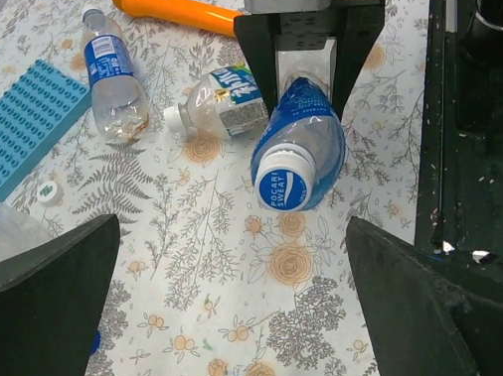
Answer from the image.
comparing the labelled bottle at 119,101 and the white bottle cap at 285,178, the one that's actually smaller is the white bottle cap.
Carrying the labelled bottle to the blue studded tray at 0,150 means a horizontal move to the left in the frame.
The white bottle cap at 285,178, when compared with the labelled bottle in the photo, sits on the right.
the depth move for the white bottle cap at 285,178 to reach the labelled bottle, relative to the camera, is farther
